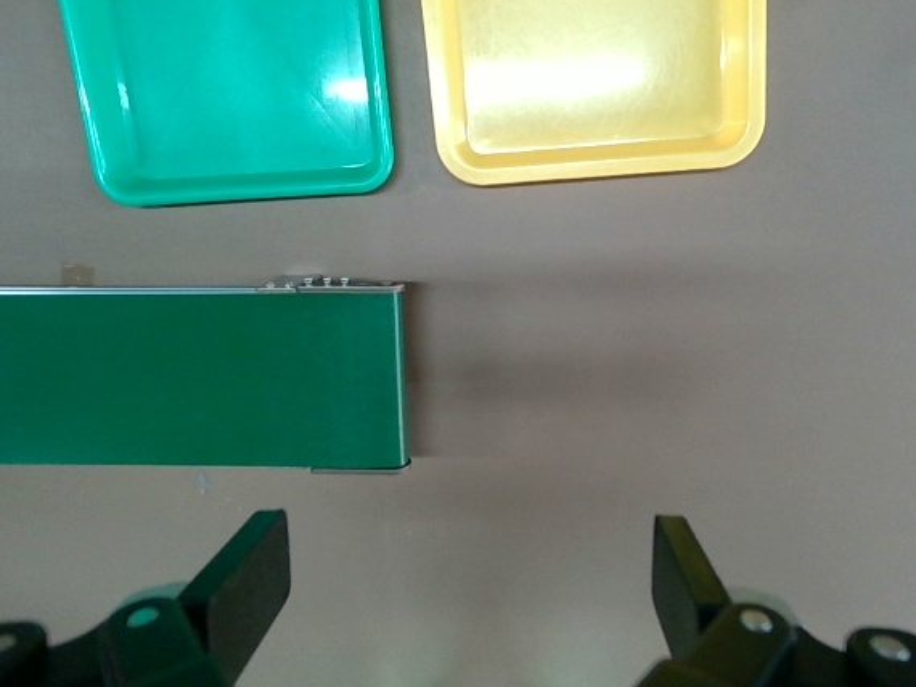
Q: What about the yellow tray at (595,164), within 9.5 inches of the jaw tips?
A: No.
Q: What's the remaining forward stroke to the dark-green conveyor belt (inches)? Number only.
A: 13
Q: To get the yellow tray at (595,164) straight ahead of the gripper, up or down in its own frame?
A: up
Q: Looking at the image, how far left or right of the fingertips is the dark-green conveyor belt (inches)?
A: 10 left
